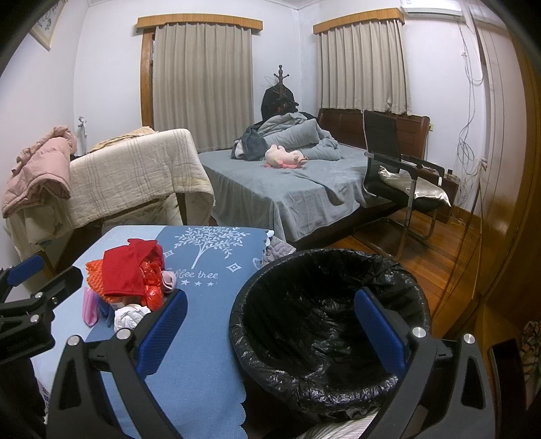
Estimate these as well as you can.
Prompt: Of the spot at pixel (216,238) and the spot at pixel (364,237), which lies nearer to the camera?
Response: the spot at pixel (216,238)

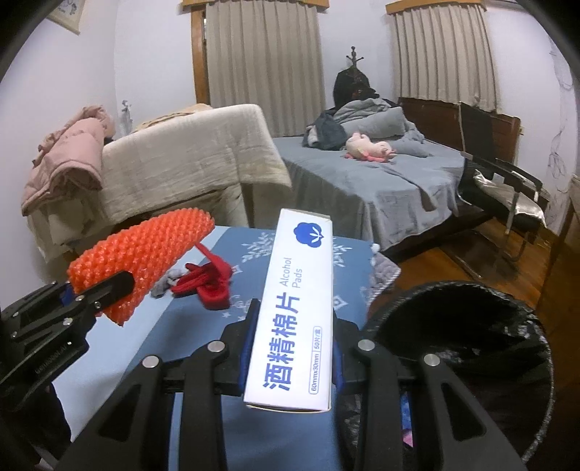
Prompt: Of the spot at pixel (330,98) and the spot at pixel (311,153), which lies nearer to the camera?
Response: the spot at pixel (311,153)

